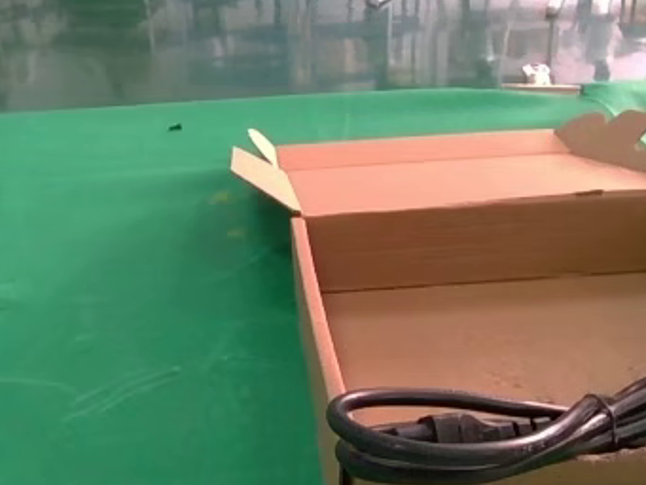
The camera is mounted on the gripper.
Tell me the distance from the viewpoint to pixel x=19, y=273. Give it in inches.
19.2 in.

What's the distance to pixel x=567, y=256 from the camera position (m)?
0.464 m.

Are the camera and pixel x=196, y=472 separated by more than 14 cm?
Yes.

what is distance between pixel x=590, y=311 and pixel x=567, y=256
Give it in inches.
1.6 in.

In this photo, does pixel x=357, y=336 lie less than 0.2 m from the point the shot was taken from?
No.

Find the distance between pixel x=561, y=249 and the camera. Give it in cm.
46.1 cm.

